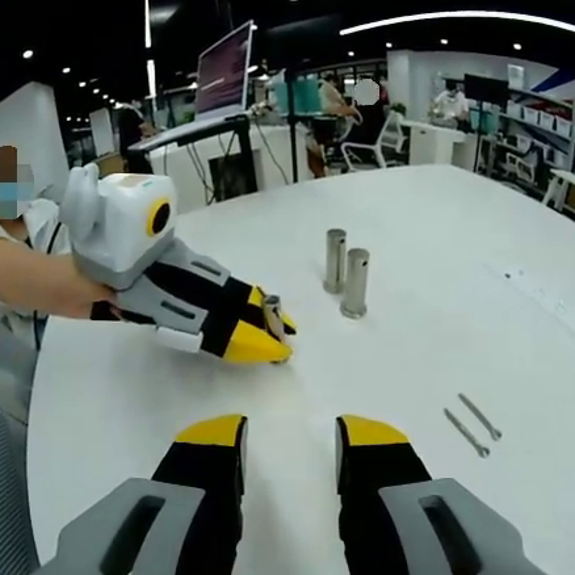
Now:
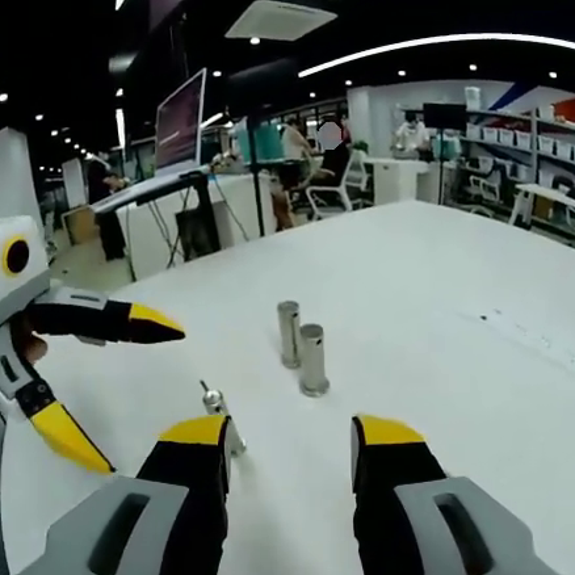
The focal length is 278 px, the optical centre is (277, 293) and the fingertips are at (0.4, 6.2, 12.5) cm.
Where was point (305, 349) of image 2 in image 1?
[349, 272]
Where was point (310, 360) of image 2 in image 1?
[354, 282]
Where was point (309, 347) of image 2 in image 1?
[354, 269]
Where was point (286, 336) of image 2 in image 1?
[331, 262]
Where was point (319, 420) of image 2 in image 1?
[357, 340]
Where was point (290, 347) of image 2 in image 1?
[334, 273]
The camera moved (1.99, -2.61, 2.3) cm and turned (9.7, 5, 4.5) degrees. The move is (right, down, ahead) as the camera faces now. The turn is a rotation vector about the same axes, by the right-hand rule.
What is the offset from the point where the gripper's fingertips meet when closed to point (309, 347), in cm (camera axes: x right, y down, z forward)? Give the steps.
In image 1: (354, 269)
Lens distortion: small
Without the rotation = (354, 269) rotated by (-9.7, -5, -4.5) degrees = (328, 311)
Disparity in y = 311 - 347 = -36 px
Pixels from centre = 311 - 293 = 18 px
Depth = (focal length × move down - pixels from centre × move ahead) / disparity = (278 × (-2.61) - 18 × 2.3) / (-36) = (-725.58 - 41.4) / (-36) = -766.98 / (-36) = 21.3 cm
Right of the camera = (x - centre x) × depth / focal length = (309 - 277) × 21.3 / 278 = 2.5 cm
Down from the camera = (y - centre y) × depth / focal length = (347 - 293) × 21.3 / 278 = 4.1 cm
From the fingertips = (right, down, depth) - fingertips = (2.5, 4.1, 21.3) - (0.4, 6.2, 12.5) = (2.1, -2.1, 8.8) cm
Between the fingers? no
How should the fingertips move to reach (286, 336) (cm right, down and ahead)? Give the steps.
In image 1: (331, 262)
Lens distortion: small
Without the rotation = (331, 262) rotated by (-9.7, -5, -4.5) degrees = (305, 306)
Disparity in y = 306 - 336 = -30 px
Pixels from centre = 306 - 293 = 13 px
Depth = (focal length × move down - pixels from centre × move ahead) / disparity = (278 × (-2.61) - 13 × 2.3) / (-30) = (-725.58 - 29.9) / (-30) = -755.48 / (-30) = 25.2 cm
Right of the camera = (x - centre x) × depth / focal length = (286 - 277) × 25.2 / 278 = 0.8 cm
Down from the camera = (y - centre y) × depth / focal length = (336 - 293) × 25.2 / 278 = 3.9 cm
From the fingertips = (right, down, depth) - fingertips = (0.8, 3.9, 25.2) - (0.4, 6.2, 12.5) = (0.4, -2.3, 12.7) cm
Between the fingers? no
